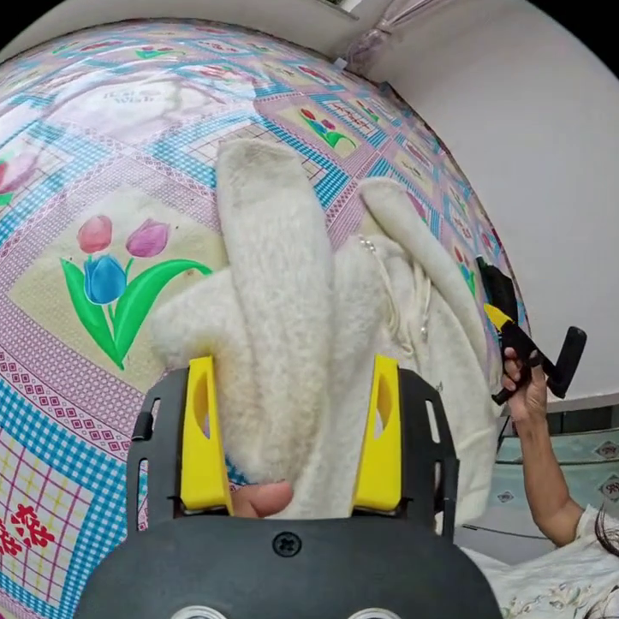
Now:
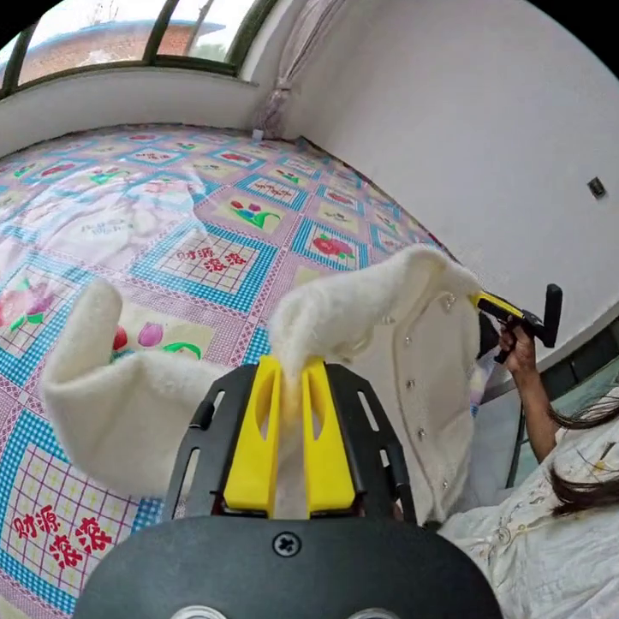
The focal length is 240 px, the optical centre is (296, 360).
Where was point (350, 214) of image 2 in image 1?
[426, 175]
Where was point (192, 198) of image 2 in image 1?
[255, 91]
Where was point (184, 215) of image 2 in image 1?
[240, 104]
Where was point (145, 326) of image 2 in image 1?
[144, 225]
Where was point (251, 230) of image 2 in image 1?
[320, 145]
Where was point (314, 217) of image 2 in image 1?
[391, 161]
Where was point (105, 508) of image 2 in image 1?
[45, 497]
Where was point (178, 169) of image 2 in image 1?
[245, 63]
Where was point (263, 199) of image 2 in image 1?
[339, 121]
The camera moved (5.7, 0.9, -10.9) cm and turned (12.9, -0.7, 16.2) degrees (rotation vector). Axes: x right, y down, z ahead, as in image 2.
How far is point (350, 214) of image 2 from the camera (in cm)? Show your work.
In image 1: (426, 175)
Lens distortion: too large to triangulate
Estimated depth ≈ 78.2 cm
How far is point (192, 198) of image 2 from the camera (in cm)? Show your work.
In image 1: (255, 91)
Lens distortion: too large to triangulate
Estimated depth ≈ 48.7 cm
